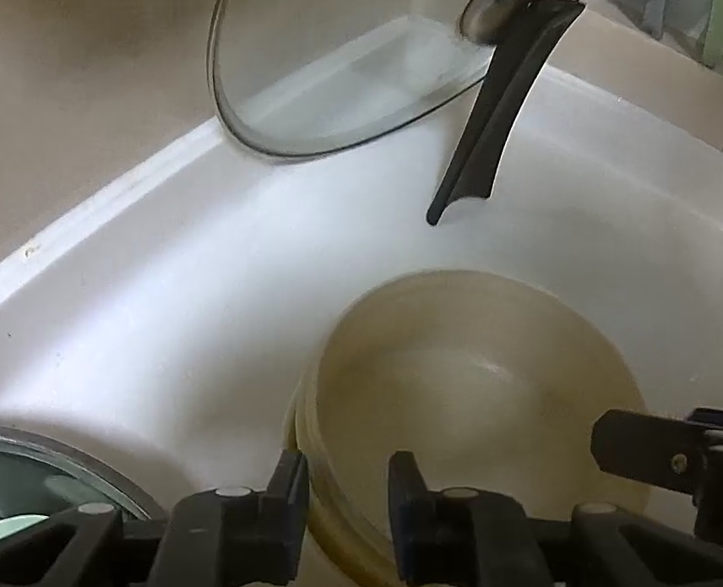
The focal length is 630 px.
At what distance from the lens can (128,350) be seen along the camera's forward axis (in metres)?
0.293

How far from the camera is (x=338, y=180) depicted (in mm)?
417

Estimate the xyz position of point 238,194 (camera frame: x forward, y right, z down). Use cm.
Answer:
(37.4, -7.4, -6.0)

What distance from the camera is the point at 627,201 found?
0.470 metres

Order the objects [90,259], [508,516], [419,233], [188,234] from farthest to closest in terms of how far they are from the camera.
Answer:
[419,233]
[188,234]
[90,259]
[508,516]

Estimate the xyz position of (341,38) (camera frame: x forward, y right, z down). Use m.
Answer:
(0.411, -0.013, -0.176)

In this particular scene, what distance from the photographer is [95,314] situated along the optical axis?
292 millimetres

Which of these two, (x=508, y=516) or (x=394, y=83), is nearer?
(x=508, y=516)

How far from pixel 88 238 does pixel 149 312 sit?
5.8 centimetres

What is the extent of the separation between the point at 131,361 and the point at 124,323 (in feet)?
0.078

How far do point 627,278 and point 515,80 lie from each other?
159mm

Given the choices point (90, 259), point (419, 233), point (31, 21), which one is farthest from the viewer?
point (419, 233)

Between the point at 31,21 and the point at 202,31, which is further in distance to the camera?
the point at 202,31

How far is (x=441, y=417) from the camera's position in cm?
21.4

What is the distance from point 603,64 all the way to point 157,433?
1.399ft

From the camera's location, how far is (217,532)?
0.280ft

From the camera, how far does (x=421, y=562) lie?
9.9 centimetres

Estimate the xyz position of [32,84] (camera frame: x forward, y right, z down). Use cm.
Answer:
(21.0, -12.6, -8.1)

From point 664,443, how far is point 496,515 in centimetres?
8.5

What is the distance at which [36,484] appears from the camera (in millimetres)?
200

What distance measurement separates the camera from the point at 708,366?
0.359m

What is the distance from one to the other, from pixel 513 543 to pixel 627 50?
0.469 meters

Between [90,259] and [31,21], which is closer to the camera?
[31,21]
